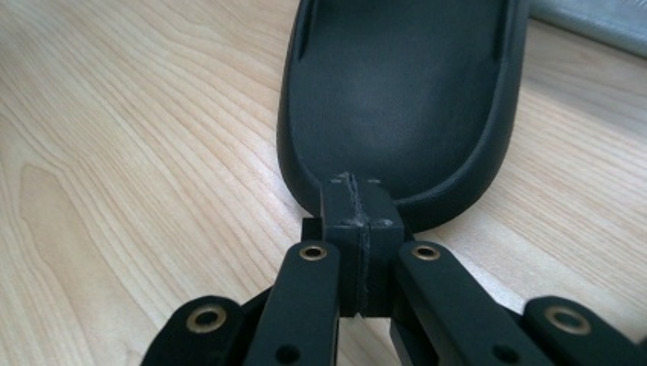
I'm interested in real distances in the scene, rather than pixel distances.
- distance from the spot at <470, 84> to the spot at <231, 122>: 11.4cm
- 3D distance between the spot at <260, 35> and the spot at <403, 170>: 14.4cm
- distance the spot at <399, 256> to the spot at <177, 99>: 16.0cm
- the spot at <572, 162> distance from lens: 12.9cm
